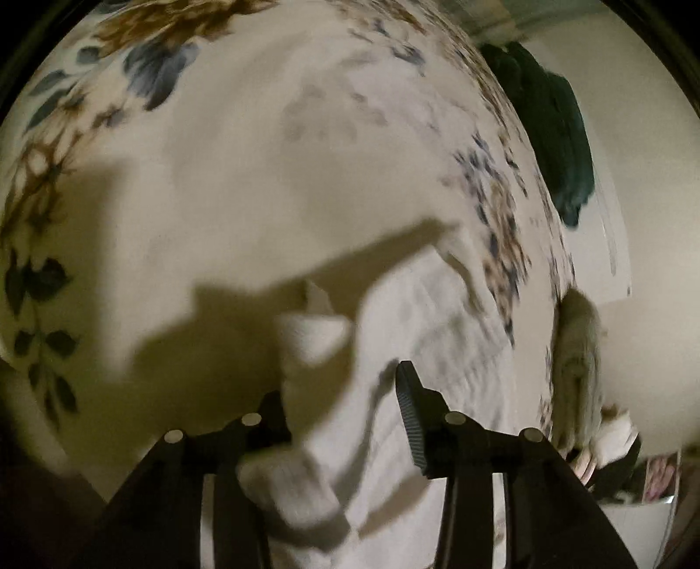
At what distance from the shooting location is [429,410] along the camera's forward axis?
0.085m

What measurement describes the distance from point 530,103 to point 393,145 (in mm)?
1062

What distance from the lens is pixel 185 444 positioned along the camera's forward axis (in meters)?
0.061

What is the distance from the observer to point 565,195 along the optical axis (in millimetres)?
762

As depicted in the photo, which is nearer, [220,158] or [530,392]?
[220,158]

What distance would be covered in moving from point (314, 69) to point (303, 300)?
165 millimetres

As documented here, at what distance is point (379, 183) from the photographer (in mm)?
162

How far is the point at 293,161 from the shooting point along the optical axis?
0.134 m

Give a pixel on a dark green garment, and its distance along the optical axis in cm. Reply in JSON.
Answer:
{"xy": [551, 131], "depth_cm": 67.6}

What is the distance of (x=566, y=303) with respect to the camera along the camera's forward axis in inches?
19.21

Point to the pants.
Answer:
(315, 332)

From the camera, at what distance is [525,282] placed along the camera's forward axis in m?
0.318

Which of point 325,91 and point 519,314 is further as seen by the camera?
point 519,314

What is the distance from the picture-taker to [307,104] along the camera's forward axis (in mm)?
139

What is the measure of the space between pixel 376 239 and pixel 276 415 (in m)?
0.110

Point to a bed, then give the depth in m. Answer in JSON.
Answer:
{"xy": [245, 188], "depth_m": 0.118}

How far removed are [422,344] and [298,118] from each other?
0.153m

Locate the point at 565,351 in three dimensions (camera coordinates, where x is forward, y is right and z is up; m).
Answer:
(0.384, 0.404, -0.101)

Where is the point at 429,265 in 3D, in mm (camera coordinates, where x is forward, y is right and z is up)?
(150, 44, 18)

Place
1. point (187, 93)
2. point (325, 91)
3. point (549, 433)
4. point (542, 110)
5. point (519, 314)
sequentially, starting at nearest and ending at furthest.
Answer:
1. point (187, 93)
2. point (325, 91)
3. point (519, 314)
4. point (549, 433)
5. point (542, 110)
